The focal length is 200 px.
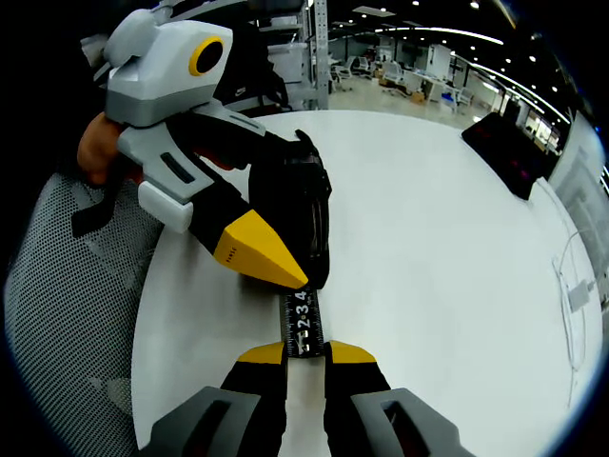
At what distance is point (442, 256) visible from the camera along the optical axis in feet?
0.537

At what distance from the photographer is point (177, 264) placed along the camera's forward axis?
17.5cm

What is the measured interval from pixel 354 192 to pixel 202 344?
211 mm

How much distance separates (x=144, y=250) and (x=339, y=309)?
0.228 metres

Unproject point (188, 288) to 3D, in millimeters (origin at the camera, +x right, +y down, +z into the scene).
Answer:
(-106, 43, 159)

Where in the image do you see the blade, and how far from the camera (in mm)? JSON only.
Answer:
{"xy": [302, 319], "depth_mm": 117}

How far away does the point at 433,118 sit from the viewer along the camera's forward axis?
2035mm

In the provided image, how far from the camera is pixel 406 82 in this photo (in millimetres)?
2396

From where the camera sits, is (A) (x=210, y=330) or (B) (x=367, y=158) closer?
(A) (x=210, y=330)

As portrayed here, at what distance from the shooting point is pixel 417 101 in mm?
2460

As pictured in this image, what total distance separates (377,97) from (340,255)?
11.121ft

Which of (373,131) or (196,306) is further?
(373,131)

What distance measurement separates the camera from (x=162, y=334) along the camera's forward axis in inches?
5.17

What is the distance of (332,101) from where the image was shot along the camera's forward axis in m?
2.285

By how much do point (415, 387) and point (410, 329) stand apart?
47 mm

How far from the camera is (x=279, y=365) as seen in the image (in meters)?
0.078

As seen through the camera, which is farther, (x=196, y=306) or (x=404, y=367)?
(x=196, y=306)

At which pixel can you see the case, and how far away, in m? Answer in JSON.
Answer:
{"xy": [297, 204], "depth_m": 0.112}

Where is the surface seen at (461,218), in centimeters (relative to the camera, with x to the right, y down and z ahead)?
(19.1, -2.8, 19.0)
